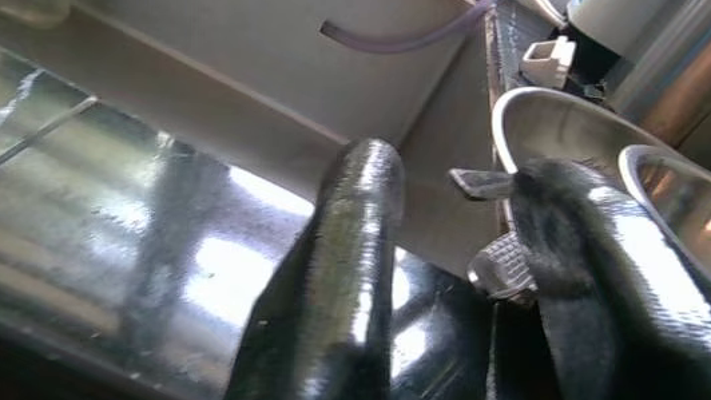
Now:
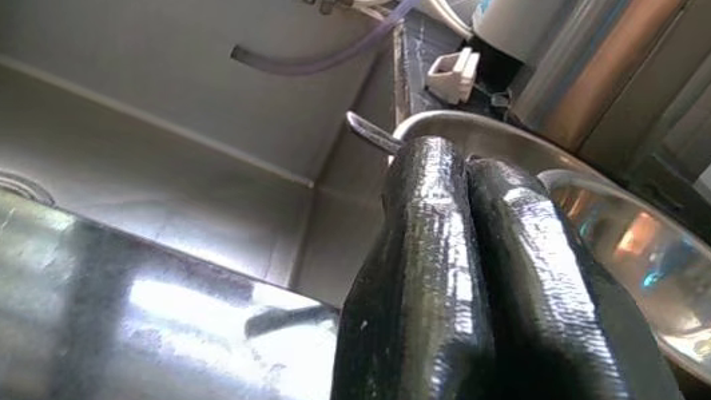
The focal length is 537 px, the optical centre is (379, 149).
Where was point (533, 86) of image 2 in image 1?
[633, 79]
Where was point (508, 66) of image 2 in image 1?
[604, 58]
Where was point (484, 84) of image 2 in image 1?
[577, 75]
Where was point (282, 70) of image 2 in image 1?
[368, 48]
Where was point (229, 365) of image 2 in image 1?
hidden
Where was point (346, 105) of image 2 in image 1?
[430, 85]
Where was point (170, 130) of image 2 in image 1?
[255, 99]
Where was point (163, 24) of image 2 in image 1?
out of view
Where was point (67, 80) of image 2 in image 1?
[165, 44]
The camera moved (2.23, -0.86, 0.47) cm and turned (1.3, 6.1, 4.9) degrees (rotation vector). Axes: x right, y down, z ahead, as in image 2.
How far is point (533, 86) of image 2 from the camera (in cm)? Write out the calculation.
Match in image 1: (633, 79)
Lens distortion: small
Without the rotation = (633, 79) rotated by (-1.3, -6.1, -4.9) degrees = (560, 76)
Disparity in x = 560 - 533 = 27 px
Pixels from centre = 560 - 379 = 181 px
Depth = (focal length * move right - pixels from centre * move ahead) / disparity = (537 * 2.23 - 181 * 0.47) / 27 = (1197.51 - 85.07) / 27 = 1112.44 / 27 = 41.2 cm
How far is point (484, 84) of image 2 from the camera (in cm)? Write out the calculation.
Match in image 1: (577, 75)
Lens distortion: small
Without the rotation = (577, 75) rotated by (-1.3, -6.1, -4.9) degrees = (508, 76)
Disparity in x = 508 - 484 = 24 px
Pixels from centre = 508 - 379 = 129 px
Depth = (focal length * move right - pixels from centre * move ahead) / disparity = (537 * 2.23 - 129 * 0.47) / 24 = (1197.51 - 60.63) / 24 = 1136.88 / 24 = 47.4 cm
